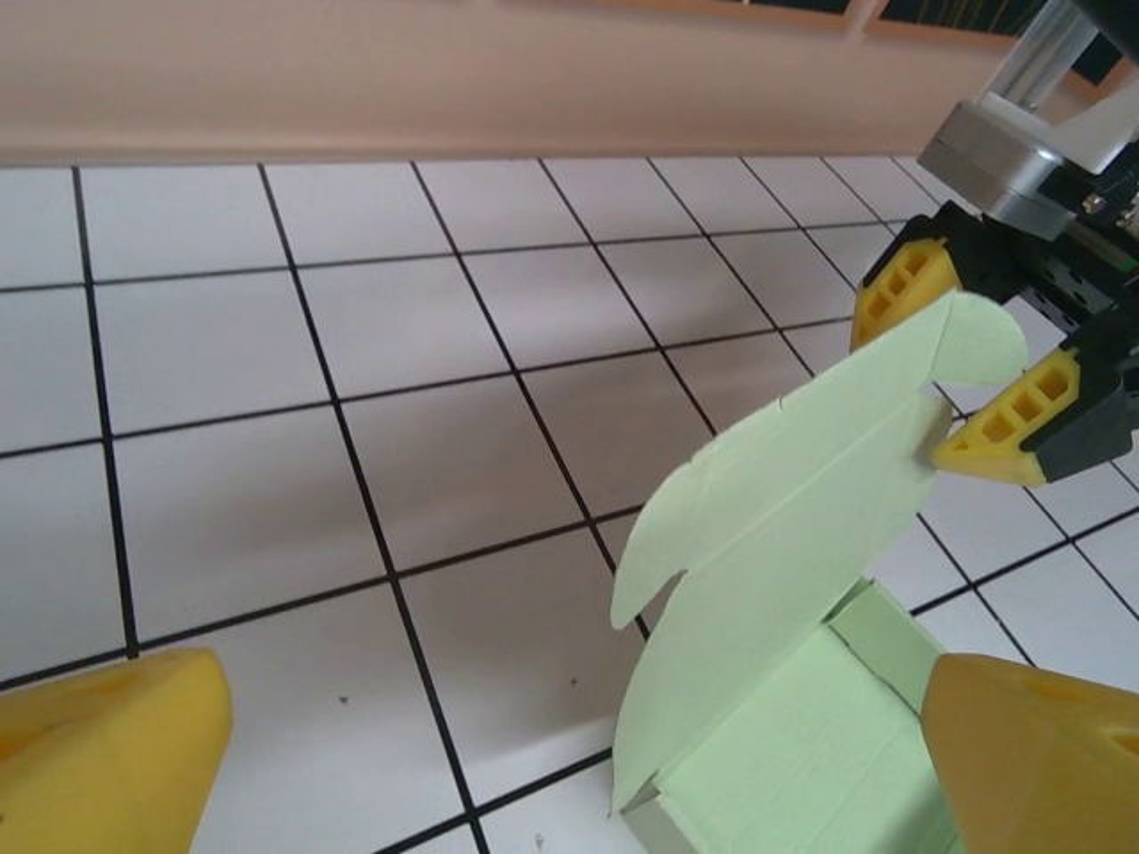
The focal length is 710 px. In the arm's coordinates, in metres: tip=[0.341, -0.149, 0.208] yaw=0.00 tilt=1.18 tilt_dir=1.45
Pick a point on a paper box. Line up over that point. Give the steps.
Paper box: at (769, 728)
Spot straight below the gripper: below the image
Error right in the image ≈ 0.146 m
Error up in the image ≈ 0.066 m
Image right, in the arm's axes = (cos(yaw), sin(yaw)) = (cos(0.00), sin(0.00)) = (1.000, 0.000)
Image up, in the arm's axes = (-sin(yaw), cos(yaw)) = (0.000, 1.000)
Move = error right × image right + error up × image up = 0.146 × (1.000, 0.000) + 0.066 × (0.000, 1.000) = (0.146, 0.066) m
Goal = tip + move = (0.341, -0.149) + (0.146, 0.066) = (0.487, -0.083) m
Length of the move = √(0.146² + 0.066²) = 0.160 m
Lined up before the move (within 0.02 m)? 0.160 ≥ 0.02, so no
